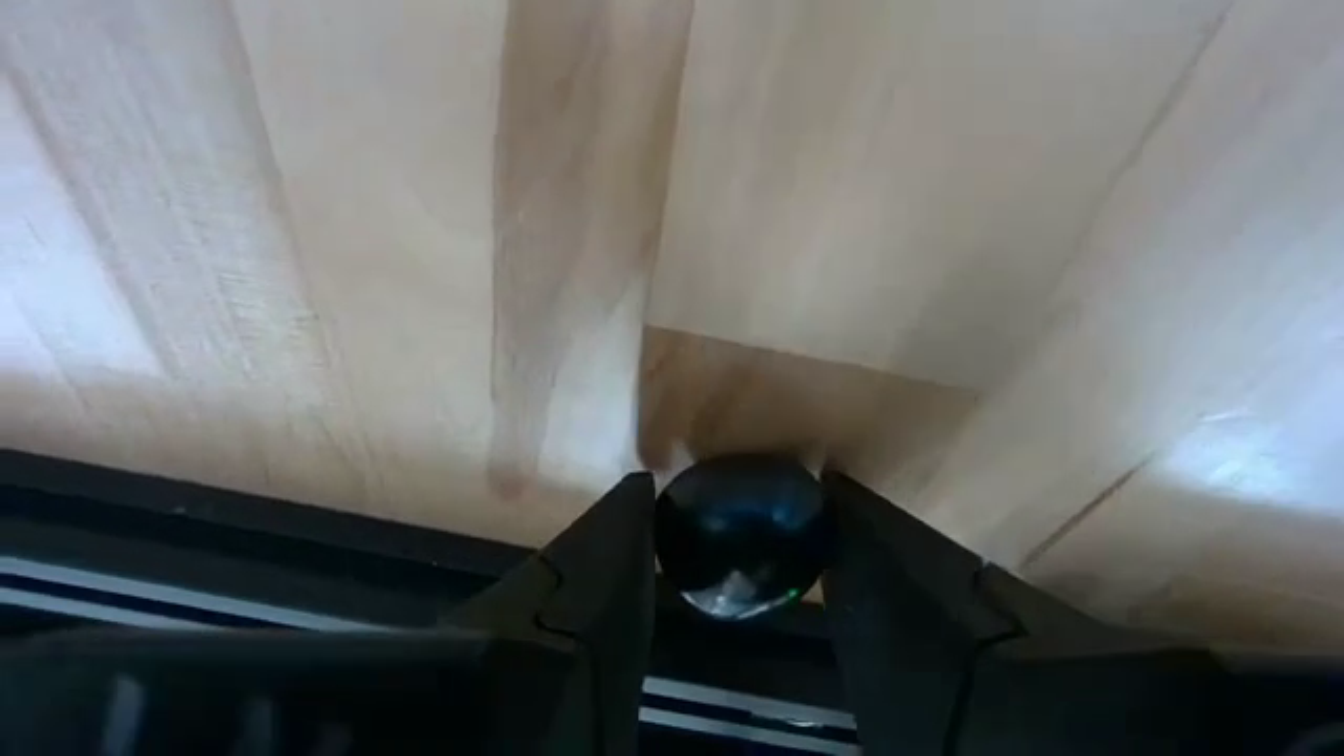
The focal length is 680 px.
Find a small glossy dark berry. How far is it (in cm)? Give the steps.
Position in the image: (733, 551)
Edge pixels: (746, 454), (746, 618)
Size in pixels = 618 - 454 = 164 px
Physical size: about 2.3 cm
Distance = focal length * physical size / size in pixels = 680 * 2.3 / 164 = 9.5 cm
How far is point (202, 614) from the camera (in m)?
0.109
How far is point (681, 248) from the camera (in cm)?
6.8
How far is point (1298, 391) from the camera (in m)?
0.073
